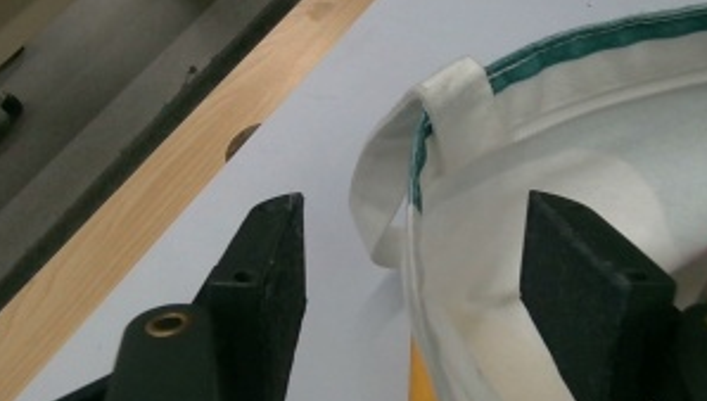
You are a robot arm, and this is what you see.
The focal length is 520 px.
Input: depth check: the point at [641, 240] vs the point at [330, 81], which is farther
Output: The point at [330, 81]
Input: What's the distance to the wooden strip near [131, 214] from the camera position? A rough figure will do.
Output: 399 mm
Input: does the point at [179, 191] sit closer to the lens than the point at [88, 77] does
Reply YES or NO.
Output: YES
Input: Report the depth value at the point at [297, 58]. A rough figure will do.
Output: 442 mm
